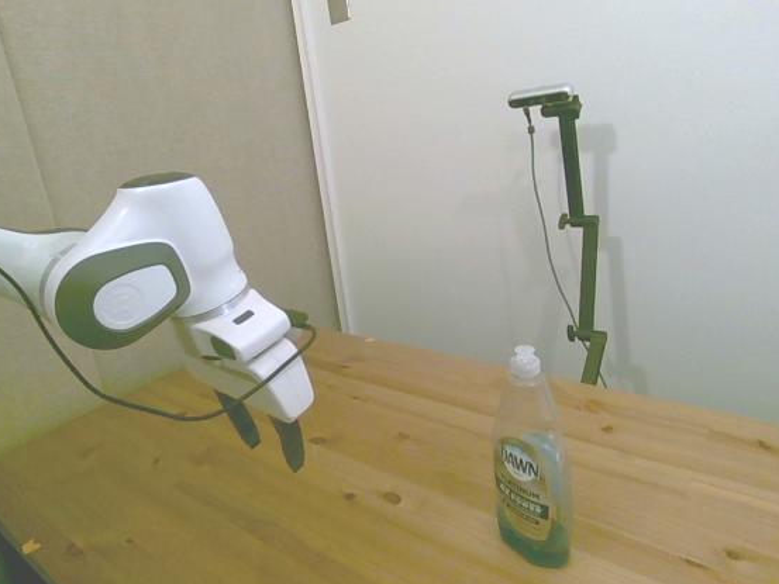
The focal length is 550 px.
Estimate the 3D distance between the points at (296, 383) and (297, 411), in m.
0.028
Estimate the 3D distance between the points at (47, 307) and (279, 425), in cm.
24.7
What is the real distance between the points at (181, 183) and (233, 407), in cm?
28.3
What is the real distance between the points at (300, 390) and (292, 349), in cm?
4.0
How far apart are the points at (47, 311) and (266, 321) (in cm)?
18.5
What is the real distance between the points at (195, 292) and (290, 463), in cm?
22.4
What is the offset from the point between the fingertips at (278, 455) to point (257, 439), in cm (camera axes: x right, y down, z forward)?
-3.0, -1.0, 2.6
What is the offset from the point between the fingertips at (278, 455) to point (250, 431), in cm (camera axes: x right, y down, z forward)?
-3.7, -2.3, 1.7
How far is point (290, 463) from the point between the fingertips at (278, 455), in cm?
5.1
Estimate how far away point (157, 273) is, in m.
0.468
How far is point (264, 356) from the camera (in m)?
0.517
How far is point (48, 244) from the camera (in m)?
0.517
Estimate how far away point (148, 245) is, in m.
0.470
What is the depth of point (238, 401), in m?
0.648
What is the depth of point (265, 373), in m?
0.508
